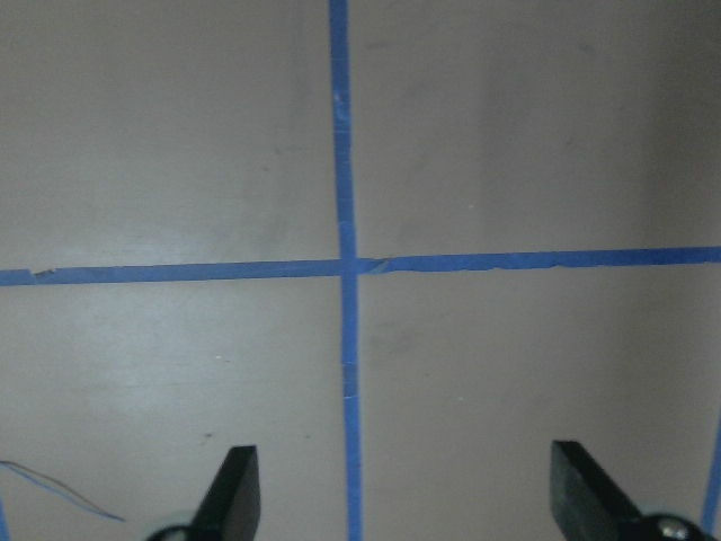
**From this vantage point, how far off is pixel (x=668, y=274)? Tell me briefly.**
From the lens, pixel (x=668, y=274) is about 0.308 metres away.

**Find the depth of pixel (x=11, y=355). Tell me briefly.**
The camera depth at pixel (x=11, y=355) is 0.328 metres.

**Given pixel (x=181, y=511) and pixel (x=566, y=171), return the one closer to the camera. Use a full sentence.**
For pixel (x=181, y=511) versus pixel (x=566, y=171), closer to the camera is pixel (x=566, y=171).

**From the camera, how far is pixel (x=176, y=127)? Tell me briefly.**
Pixel (x=176, y=127) sits 0.291 metres from the camera.

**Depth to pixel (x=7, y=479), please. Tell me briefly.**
Pixel (x=7, y=479) appears at a camera distance of 0.352 metres.

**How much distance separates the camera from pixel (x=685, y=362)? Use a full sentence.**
Seen from the camera, pixel (x=685, y=362) lies at a depth of 0.323 metres.

